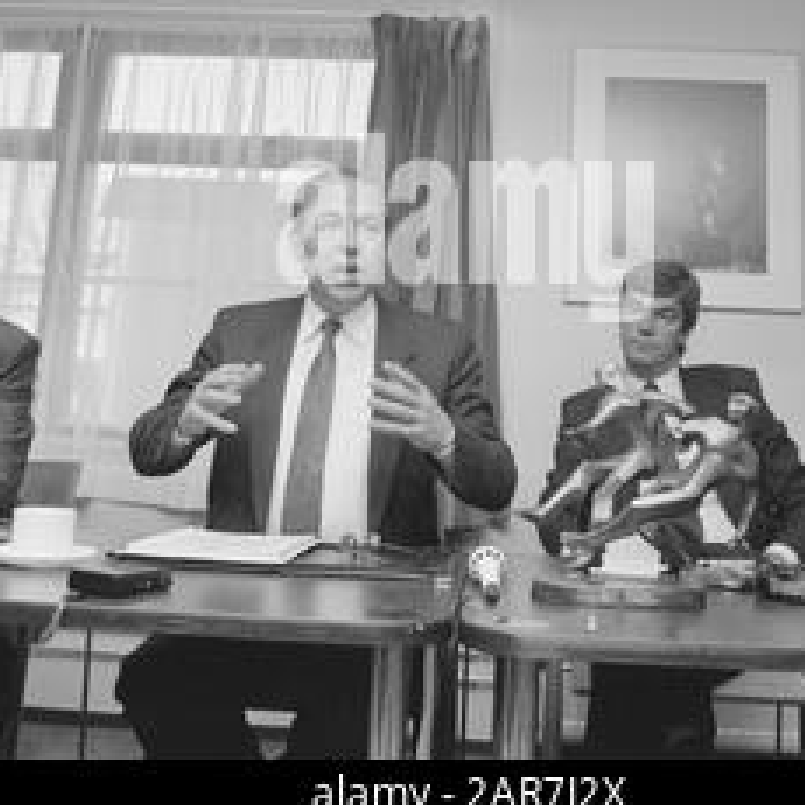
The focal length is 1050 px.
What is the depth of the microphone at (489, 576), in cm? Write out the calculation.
Opposite edges: (489, 542), (486, 601)
True span across the line of sight ≈ 6.1 cm
Span in the image = √((489 − 486)² + (601 − 542)²) = 59 px
Distance = focal length × true span / span in the image = 1050 × 6.1 / 59 = 108.6 cm
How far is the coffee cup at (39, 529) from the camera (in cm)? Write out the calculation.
Opposite edges: (10, 529), (76, 529)
True span across the line of sight ≈ 7.2 cm
Span in the image = 76 − 10 = 66 px
Distance = focal length × true span / span in the image = 1050 × 7.2 / 66 = 114.5 cm
